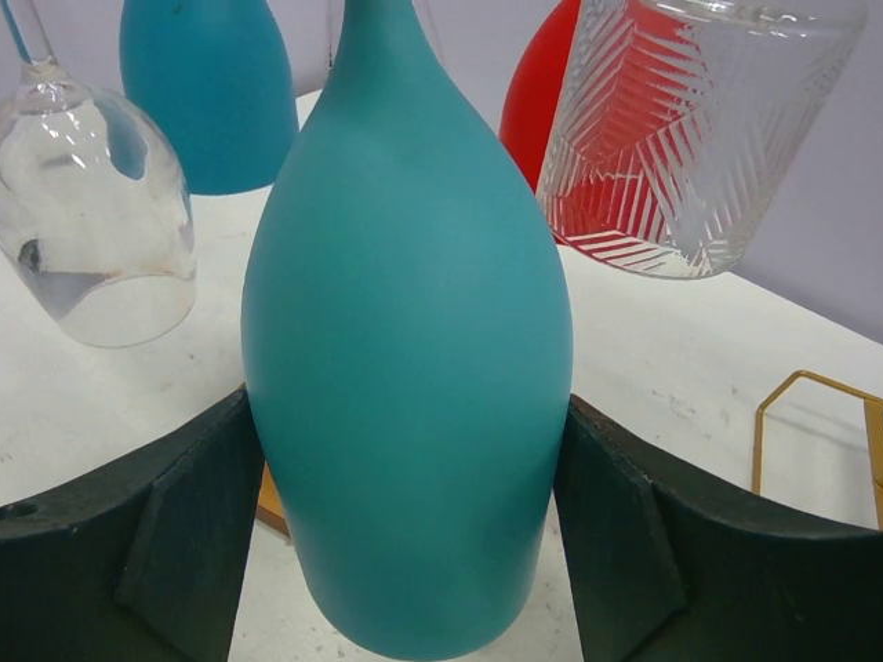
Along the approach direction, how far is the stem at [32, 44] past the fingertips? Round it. 11 cm
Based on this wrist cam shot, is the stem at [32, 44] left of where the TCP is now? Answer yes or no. yes
